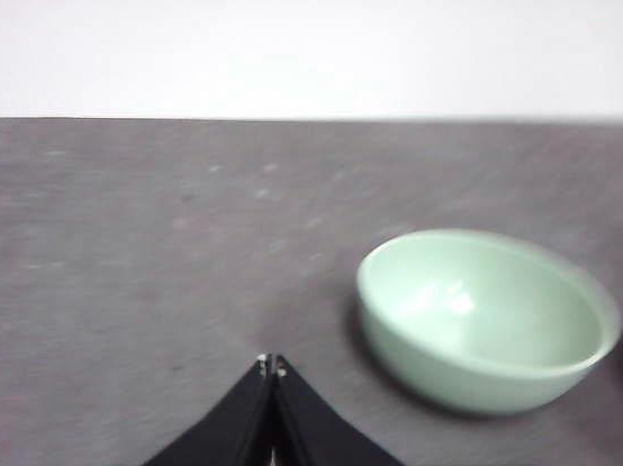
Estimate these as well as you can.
Please report the left/right offset of the green bowl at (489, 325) from the gripper. [cm] Format: JSON Positive means left.
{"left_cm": -14.6}
Forward distance along the gripper's pointing direction, fingertips to the green bowl? [cm] Format: JSON
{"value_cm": 19.4}
